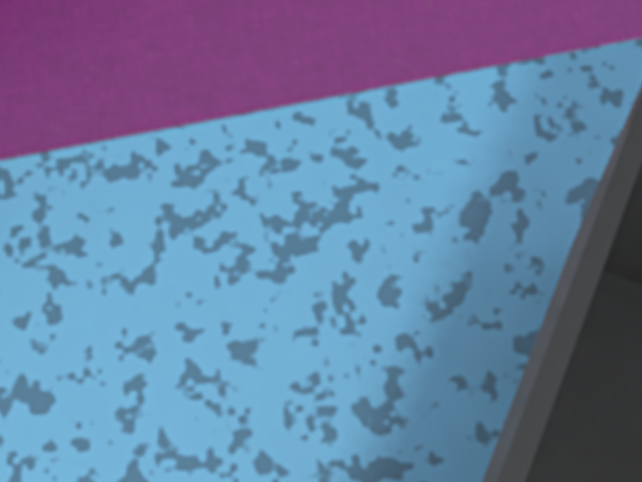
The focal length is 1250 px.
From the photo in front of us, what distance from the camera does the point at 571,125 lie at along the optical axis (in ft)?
1.784

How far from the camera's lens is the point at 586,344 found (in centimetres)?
50.3

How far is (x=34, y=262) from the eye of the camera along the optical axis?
524 mm

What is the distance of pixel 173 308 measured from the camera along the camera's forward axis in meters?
0.515

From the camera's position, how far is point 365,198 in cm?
53.2
